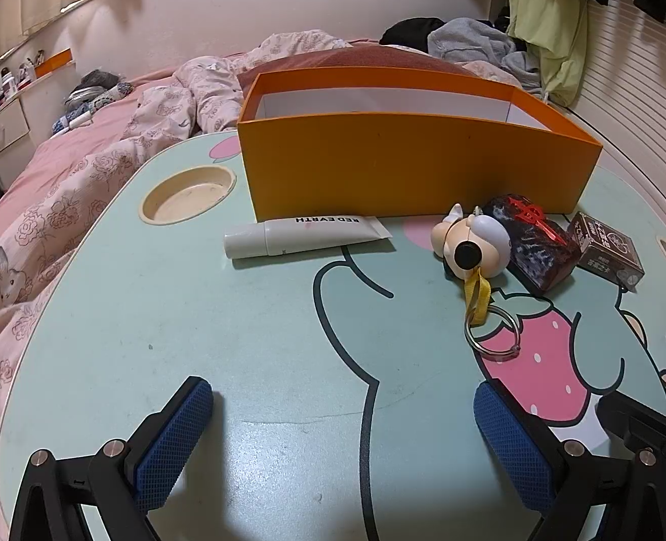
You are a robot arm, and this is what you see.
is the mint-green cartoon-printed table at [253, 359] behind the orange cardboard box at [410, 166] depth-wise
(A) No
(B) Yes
A
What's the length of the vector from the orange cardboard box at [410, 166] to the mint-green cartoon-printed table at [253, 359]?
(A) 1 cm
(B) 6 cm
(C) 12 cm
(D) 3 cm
C
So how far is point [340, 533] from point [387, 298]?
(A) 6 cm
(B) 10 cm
B
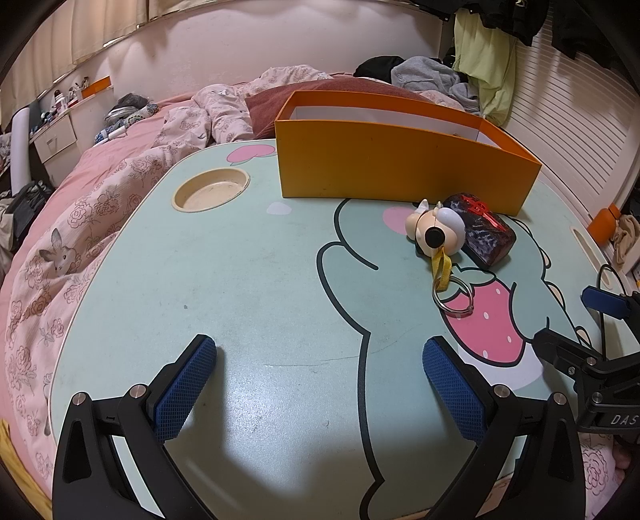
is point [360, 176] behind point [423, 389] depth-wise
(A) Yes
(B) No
A
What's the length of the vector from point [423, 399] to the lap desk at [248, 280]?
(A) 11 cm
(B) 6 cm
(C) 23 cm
A
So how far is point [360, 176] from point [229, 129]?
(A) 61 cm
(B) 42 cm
B
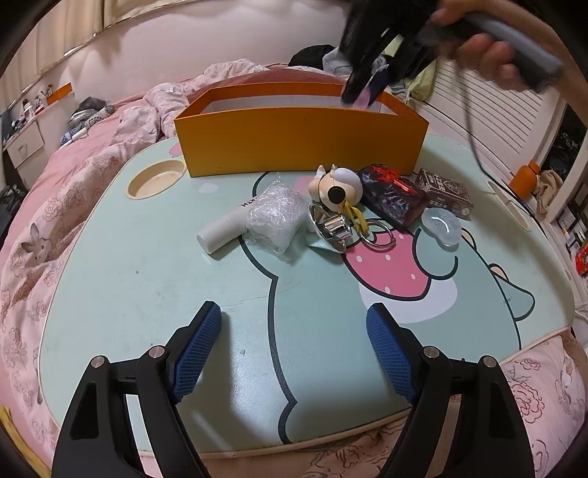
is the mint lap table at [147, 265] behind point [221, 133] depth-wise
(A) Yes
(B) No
B
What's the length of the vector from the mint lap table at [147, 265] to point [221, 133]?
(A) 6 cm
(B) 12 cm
B
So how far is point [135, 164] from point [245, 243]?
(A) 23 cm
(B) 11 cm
A
